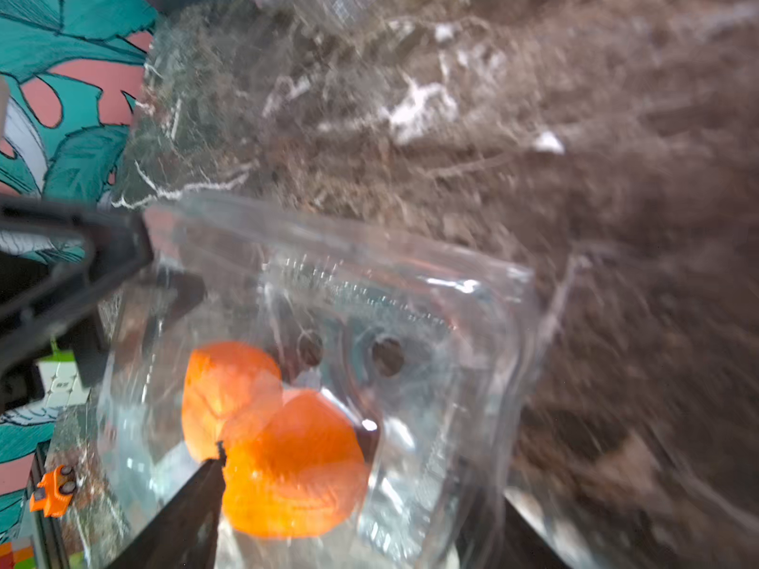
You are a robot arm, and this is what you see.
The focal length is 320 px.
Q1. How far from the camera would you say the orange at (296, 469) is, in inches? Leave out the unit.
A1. 4.7

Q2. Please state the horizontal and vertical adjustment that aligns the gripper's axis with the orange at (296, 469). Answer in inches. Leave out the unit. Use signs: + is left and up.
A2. (0.6, -0.8)

